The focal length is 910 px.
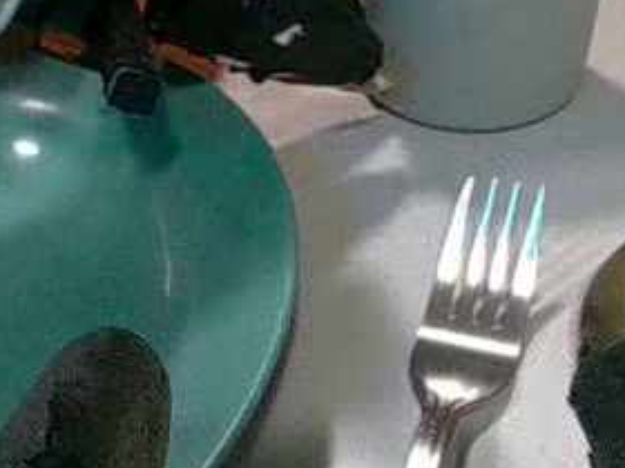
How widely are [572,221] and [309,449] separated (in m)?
0.104

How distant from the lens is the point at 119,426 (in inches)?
3.23

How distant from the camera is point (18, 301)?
0.229 metres

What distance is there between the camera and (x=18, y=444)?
0.236 ft

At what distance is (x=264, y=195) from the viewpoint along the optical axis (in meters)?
0.210

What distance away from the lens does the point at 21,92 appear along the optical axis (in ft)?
0.893

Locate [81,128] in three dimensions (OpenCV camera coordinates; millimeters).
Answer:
(-67, -30, 264)

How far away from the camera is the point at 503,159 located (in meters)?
0.273

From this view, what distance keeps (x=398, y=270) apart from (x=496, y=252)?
0.085 feet

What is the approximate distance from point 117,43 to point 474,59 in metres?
0.109

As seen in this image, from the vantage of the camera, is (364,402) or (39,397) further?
(364,402)

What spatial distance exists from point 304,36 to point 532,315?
0.309 feet

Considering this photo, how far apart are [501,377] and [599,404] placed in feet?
0.350

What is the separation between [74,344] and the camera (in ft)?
0.313

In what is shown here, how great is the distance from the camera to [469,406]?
19.5 centimetres

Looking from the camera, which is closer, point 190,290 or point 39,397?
point 39,397

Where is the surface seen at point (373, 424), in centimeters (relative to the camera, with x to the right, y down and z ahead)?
(1.4, 4.2, 19.9)

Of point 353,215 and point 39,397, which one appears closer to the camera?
point 39,397

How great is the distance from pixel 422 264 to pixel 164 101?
0.084 metres

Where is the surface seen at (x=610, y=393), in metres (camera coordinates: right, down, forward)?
(0.030, 0.016, 0.091)

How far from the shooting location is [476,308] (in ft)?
0.698
